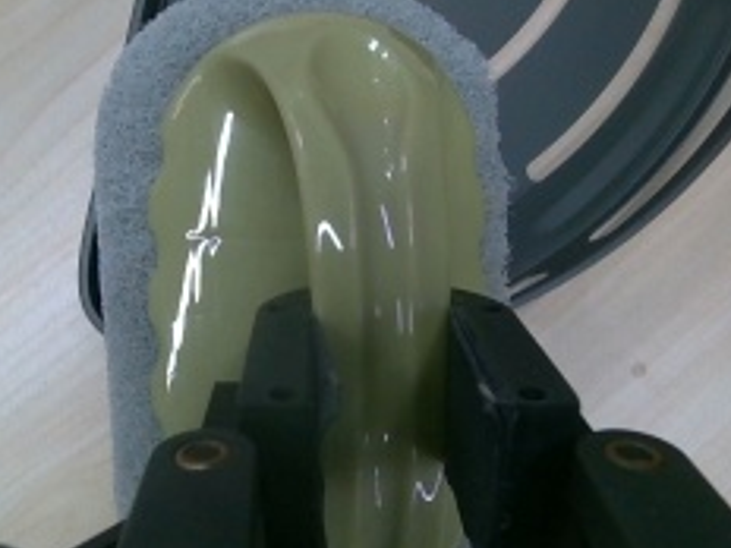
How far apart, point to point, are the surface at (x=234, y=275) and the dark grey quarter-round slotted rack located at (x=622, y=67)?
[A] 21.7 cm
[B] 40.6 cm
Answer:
[A] 21.7 cm
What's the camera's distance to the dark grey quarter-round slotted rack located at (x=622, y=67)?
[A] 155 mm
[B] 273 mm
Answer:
[B] 273 mm
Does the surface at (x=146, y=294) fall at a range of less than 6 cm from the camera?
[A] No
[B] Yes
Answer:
[A] No
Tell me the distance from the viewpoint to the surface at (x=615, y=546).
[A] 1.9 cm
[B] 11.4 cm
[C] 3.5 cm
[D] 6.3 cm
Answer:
[D] 6.3 cm
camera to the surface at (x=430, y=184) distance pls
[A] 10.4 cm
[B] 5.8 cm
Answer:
[A] 10.4 cm
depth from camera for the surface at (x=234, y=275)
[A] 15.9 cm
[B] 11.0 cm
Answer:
[B] 11.0 cm
